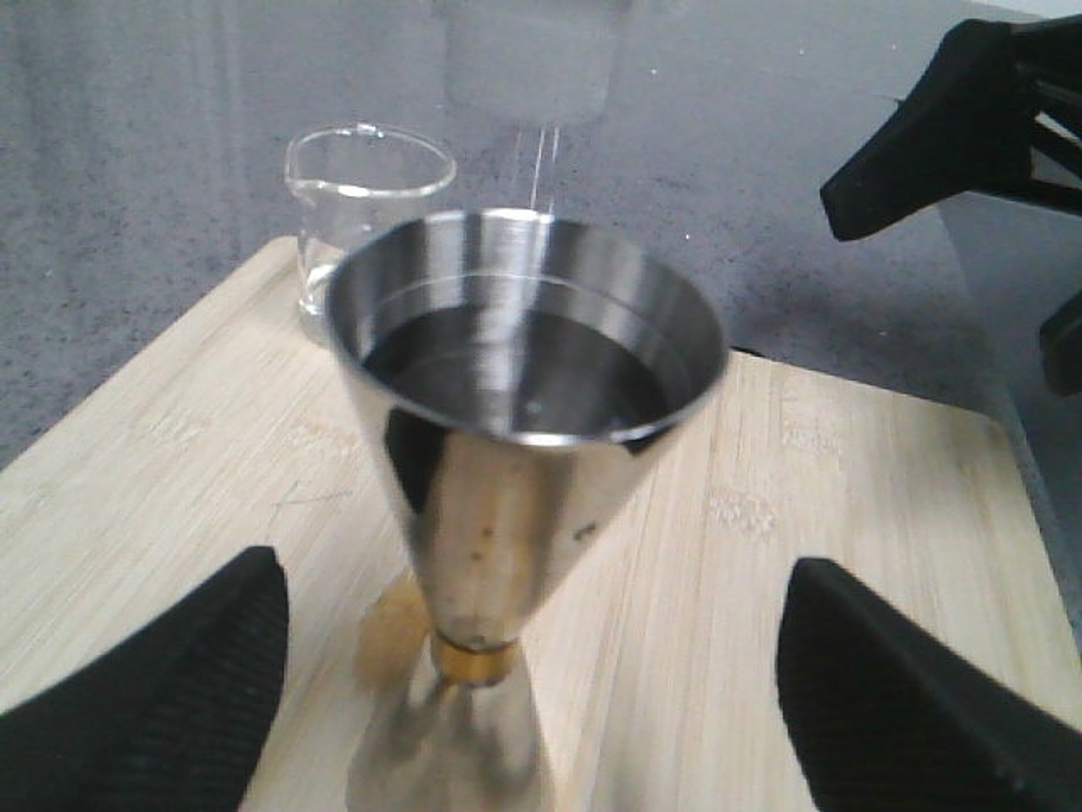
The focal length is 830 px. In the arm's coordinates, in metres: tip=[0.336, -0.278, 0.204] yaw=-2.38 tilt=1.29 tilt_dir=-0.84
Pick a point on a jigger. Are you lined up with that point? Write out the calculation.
Jigger: at (528, 359)
Spot straight below the gripper: (539, 609)
Offset right in the image ≈ -0.004 m
Offset up in the image ≈ 0.025 m
Image right, in the arm's axes = (cos(yaw), sin(yaw)) = (cos(-2.38), sin(-2.38)) = (-0.724, -0.690)
Image up, in the arm's axes = (-sin(yaw), cos(yaw)) = (0.690, -0.724)
Move = offset right * image right + offset up * image up = -0.004 * (-0.724, -0.690) + 0.025 * (0.690, -0.724) = (0.020, -0.015) m
Target = tip + move = (0.336, -0.278) + (0.020, -0.015) = (0.356, -0.293) m
Distance to move = sqrt(0.020^2 + (-0.015)^2) = 0.025 m
Lined up (within 0.02 m)? 0.025 >= 0.02, so no
